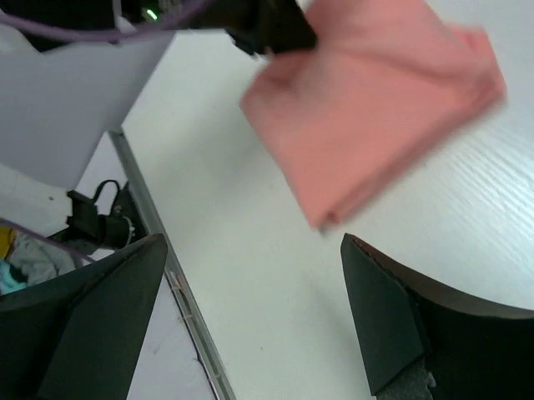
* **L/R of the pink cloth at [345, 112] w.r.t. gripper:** right
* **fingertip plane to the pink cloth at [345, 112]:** 22.9cm
